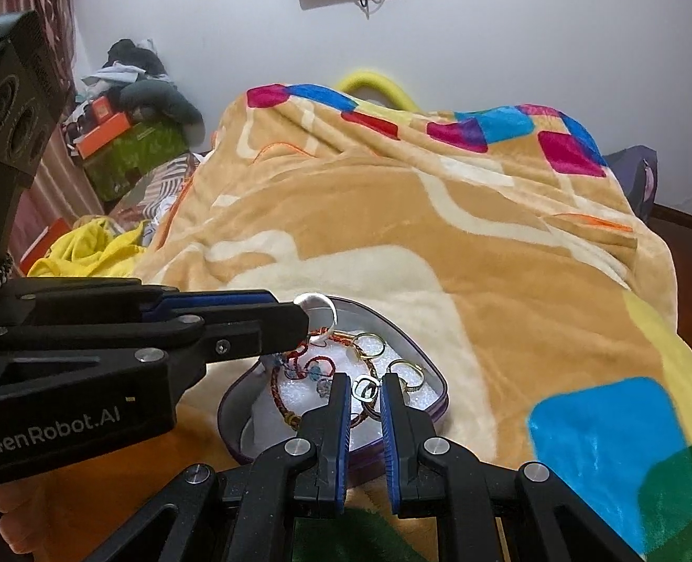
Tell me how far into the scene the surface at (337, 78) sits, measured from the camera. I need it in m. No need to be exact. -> Approx. 1.16 meters.
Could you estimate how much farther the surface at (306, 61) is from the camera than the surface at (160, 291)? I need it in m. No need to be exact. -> Approx. 1.02 meters.
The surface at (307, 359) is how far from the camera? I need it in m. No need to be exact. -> Approx. 0.17 meters.
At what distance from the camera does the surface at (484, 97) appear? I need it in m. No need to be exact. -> Approx. 1.04 meters.
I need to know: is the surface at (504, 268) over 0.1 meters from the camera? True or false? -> True.
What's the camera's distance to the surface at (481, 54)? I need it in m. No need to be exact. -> Approx. 0.92 meters.
